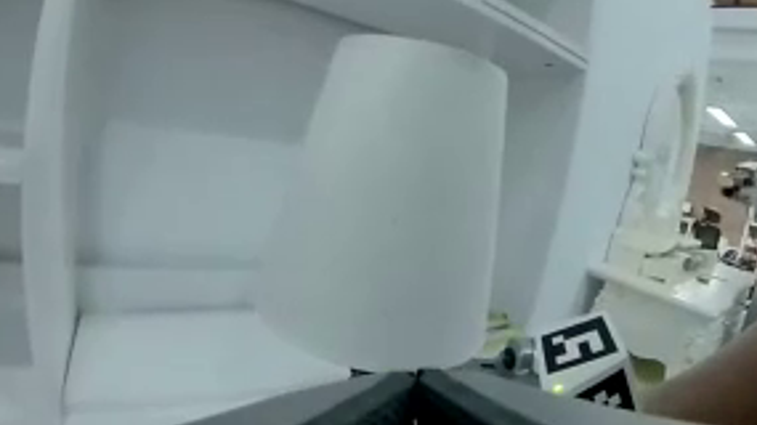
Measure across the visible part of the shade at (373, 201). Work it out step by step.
True span ≈ 12.2 cm
Edge pixels: (291, 189), (495, 220)
Span in the image = sqrt((495 - 291)^2 + (220 - 189)^2) = 206 px
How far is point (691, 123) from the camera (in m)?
1.88
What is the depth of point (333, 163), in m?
0.22
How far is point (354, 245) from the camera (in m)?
0.21
